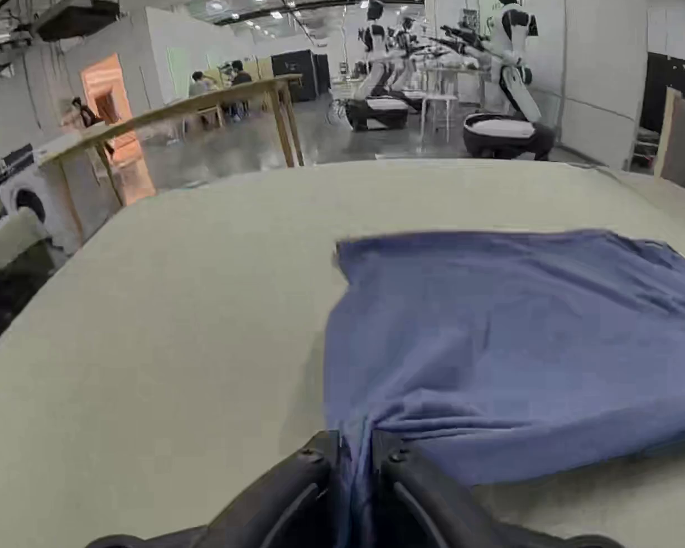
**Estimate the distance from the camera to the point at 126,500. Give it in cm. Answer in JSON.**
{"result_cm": 19.4}

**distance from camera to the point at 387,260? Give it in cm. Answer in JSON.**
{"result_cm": 41.1}

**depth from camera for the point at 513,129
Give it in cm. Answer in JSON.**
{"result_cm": 201.5}

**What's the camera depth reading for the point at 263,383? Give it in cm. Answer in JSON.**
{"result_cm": 29.9}

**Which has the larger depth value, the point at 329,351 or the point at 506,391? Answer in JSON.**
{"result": "point at 329,351"}

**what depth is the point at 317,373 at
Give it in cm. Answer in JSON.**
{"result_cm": 30.2}

